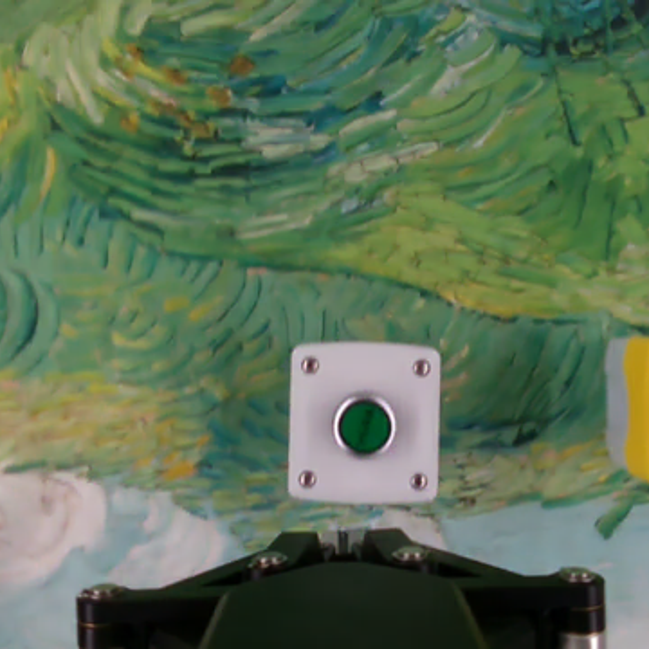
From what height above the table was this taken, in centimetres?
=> 45.2
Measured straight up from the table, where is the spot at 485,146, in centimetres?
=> 0.0
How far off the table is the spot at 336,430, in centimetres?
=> 8.4
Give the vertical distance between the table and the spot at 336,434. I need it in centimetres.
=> 8.4
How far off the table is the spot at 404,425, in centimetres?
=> 7.2
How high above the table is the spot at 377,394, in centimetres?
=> 7.2
